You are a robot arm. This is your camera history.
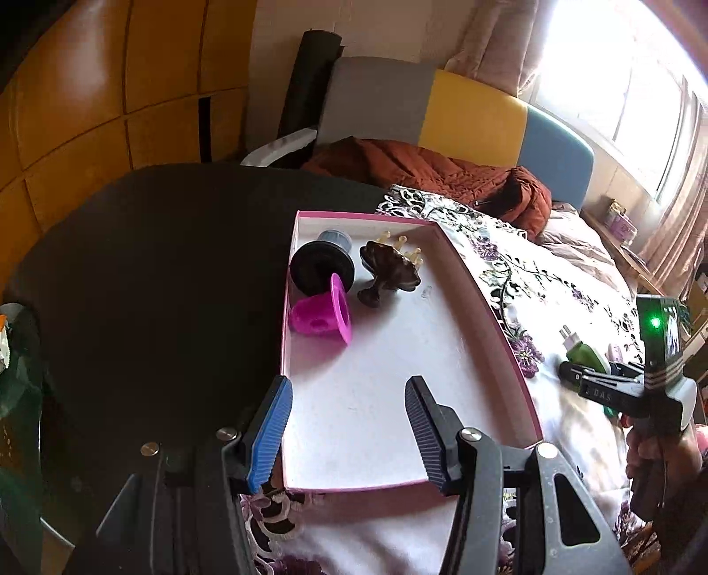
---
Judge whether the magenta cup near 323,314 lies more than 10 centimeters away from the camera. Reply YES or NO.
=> YES
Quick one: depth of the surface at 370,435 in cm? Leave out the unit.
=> 18
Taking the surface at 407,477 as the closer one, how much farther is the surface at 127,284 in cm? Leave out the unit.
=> 9
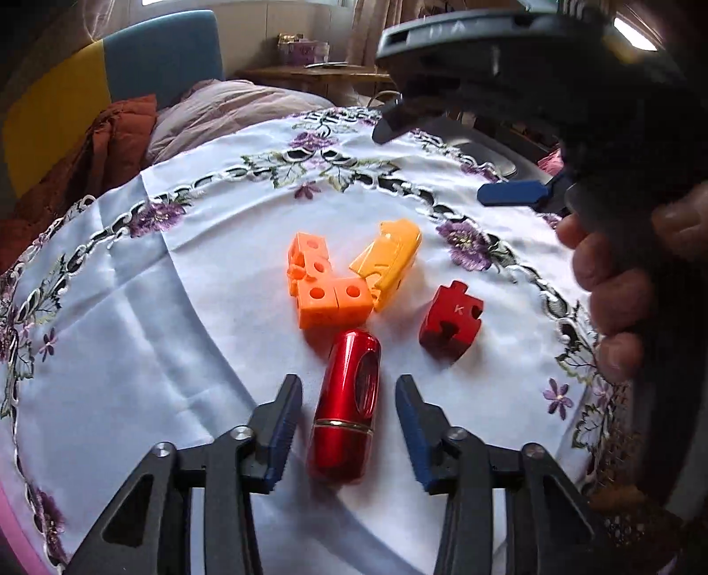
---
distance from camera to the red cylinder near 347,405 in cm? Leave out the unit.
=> 11
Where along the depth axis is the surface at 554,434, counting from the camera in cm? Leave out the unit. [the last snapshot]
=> 12
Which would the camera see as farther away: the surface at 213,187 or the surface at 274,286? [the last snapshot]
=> surface at 213,187
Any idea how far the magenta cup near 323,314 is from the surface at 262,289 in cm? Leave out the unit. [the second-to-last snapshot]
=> 9
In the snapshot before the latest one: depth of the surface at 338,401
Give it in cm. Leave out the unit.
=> 20
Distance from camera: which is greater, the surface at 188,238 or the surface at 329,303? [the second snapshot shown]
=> surface at 188,238
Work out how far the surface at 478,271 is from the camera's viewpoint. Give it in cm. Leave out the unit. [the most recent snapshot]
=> 20
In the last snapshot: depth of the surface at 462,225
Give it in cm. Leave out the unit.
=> 23
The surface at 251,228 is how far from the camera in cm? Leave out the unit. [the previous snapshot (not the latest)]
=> 34
